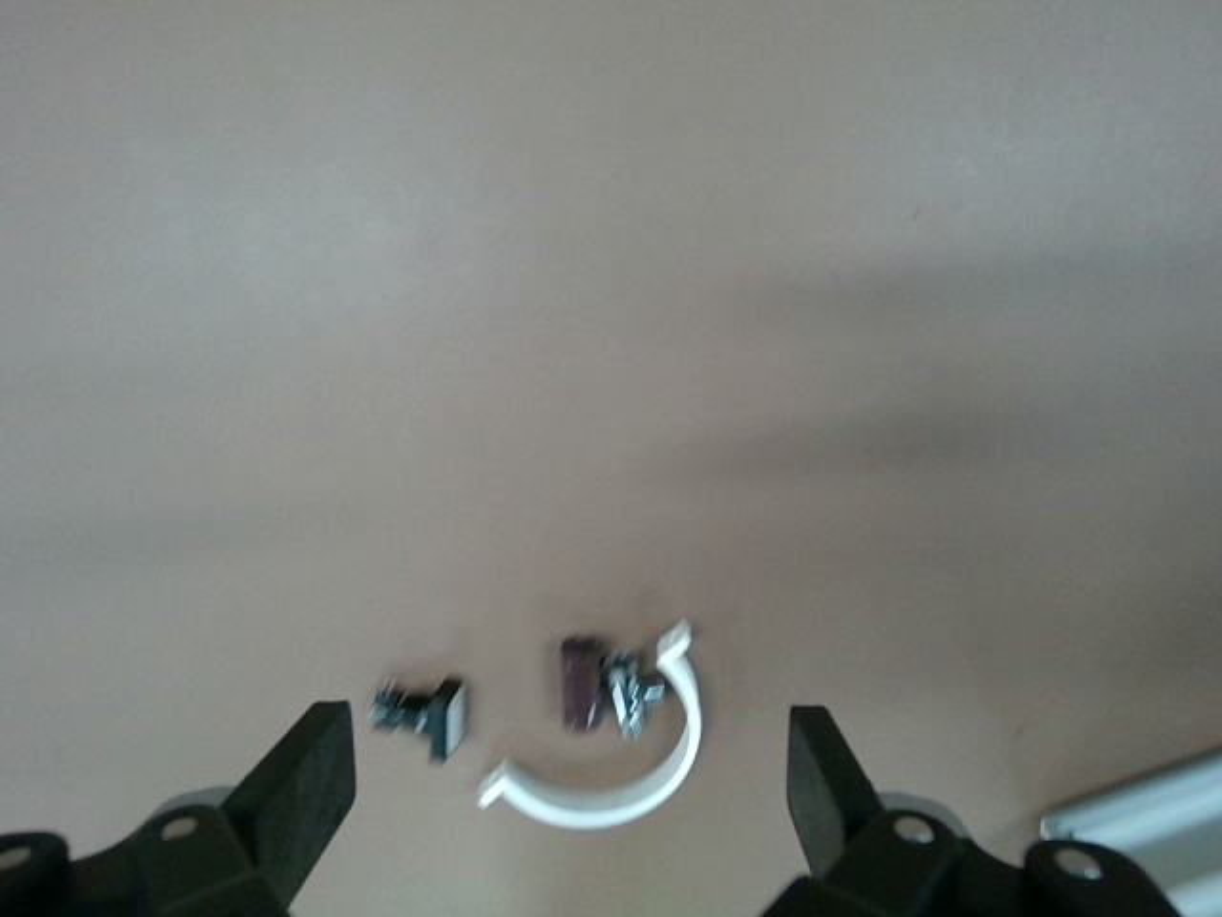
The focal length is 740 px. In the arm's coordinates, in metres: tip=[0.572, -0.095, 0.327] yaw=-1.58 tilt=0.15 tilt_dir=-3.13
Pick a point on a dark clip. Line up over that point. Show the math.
Dark clip: pixel (590, 684)
Where the gripper would land: (599, 444)
Gap right in the picture ≈ -0.009 m
Gap up in the picture ≈ -0.166 m
Picture right, in the arm's axes = (cos(yaw), sin(yaw)) = (cos(-1.58), sin(-1.58)) = (-0.009, -1.000)
Picture up, in the arm's axes = (-sin(yaw), cos(yaw)) = (1.000, -0.009)
Move = gap right × picture right + gap up × picture up = -0.009 × (-0.009, -1.000) + (-0.166) × (1.000, -0.009) = (-0.166, 0.010) m
Goal = tip + move = (0.572, -0.095) + (-0.166, 0.010) = (0.406, -0.085) m
Distance to move = √((-0.166)² + 0.010²) = 0.166 m
Lined up already (within 0.02 m)? 0.166 ≥ 0.02, so no
